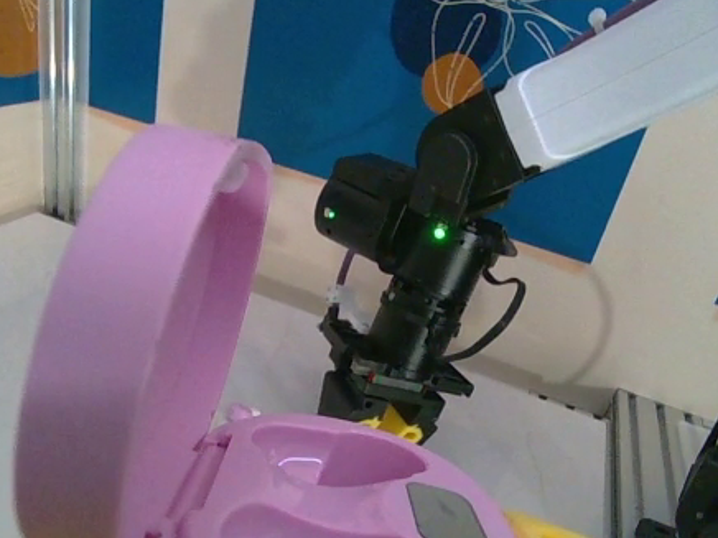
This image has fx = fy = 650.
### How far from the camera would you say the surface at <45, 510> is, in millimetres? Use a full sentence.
Seen from the camera, the surface at <45, 510> lies at a depth of 53 mm.

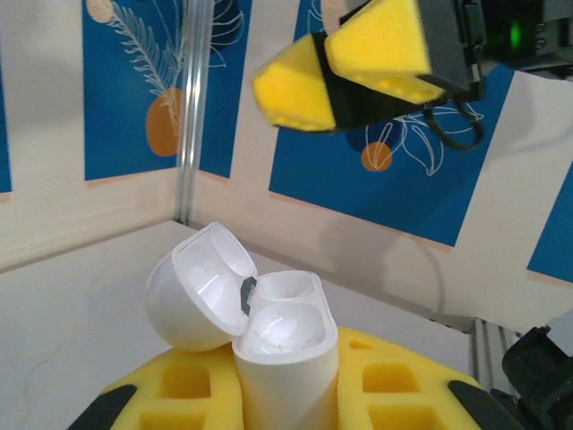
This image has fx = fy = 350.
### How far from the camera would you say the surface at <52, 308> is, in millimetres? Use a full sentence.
Seen from the camera, the surface at <52, 308> lies at a depth of 505 mm.

